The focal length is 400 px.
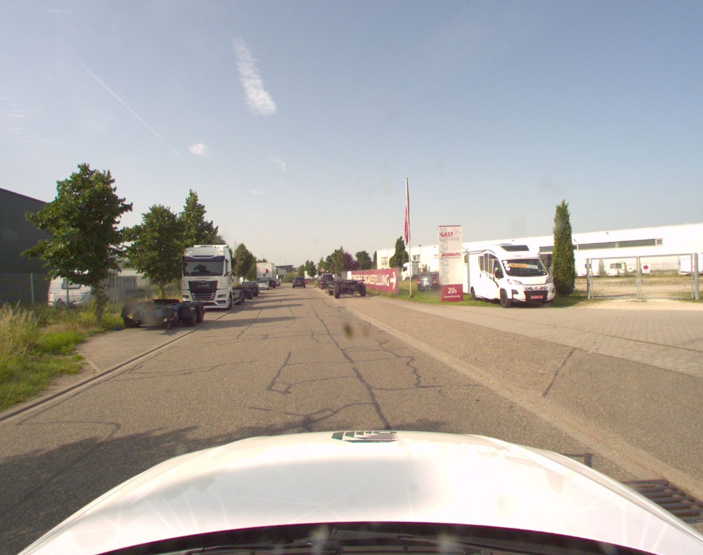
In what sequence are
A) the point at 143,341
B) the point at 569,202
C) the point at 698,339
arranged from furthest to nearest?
the point at 569,202 > the point at 143,341 > the point at 698,339

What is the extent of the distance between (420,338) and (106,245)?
11.8 meters

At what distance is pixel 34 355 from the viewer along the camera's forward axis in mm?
9302

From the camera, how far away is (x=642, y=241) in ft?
225

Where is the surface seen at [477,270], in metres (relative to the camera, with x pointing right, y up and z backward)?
(6.37, 0.33, -19.82)

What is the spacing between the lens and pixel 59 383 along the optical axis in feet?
22.3

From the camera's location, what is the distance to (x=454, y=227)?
68.2ft

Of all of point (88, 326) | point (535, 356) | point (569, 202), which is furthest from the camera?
point (569, 202)

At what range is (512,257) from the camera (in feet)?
56.4

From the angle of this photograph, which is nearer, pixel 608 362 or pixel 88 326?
pixel 608 362

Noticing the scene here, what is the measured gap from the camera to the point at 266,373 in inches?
265

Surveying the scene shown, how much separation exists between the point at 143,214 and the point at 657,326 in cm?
2287

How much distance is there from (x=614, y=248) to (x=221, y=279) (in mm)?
73508

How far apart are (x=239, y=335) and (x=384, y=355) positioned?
19.0 ft

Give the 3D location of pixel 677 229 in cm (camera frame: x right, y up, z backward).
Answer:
(5475, 789, -6548)

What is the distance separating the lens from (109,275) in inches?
569

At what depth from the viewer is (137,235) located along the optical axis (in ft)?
70.3

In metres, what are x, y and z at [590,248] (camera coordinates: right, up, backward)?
(44.76, 5.29, -73.21)

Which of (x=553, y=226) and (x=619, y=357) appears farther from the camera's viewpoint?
(x=553, y=226)

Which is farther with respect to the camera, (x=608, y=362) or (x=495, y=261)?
(x=495, y=261)

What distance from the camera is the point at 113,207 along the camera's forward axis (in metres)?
14.1

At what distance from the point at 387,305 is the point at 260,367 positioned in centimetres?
1476

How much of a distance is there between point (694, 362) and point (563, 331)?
11.8 feet
